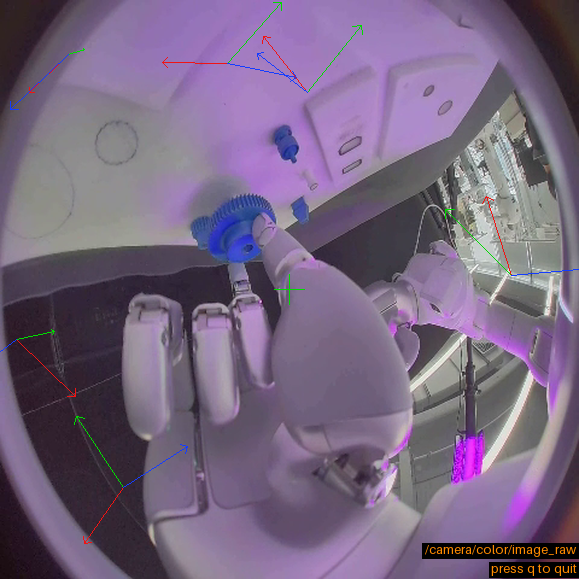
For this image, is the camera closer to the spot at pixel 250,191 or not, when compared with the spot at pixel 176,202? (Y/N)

N

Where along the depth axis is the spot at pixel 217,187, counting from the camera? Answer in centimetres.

11.9 cm.

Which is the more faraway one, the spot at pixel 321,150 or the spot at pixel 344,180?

My answer is the spot at pixel 344,180.

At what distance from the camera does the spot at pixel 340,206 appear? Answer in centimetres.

Approximately 30.1 cm.

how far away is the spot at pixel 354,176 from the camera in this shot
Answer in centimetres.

Roughly 18.6 cm from the viewpoint.

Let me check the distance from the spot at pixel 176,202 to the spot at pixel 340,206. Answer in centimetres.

Around 28.9 cm, point to point.

